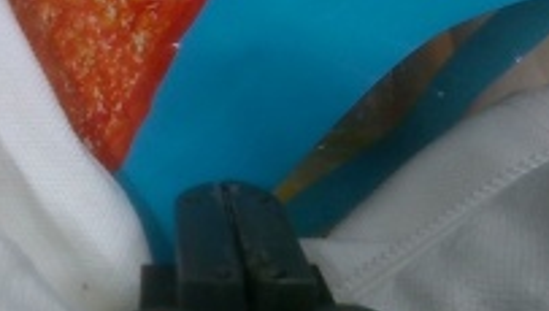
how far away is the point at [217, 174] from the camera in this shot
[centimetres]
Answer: 9.6 centimetres
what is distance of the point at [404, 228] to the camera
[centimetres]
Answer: 11.7 centimetres
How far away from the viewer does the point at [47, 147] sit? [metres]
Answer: 0.086 metres
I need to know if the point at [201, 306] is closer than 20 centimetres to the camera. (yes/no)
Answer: Yes
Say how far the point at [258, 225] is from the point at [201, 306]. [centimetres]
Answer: 1.8 centimetres
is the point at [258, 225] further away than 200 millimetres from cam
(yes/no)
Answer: No
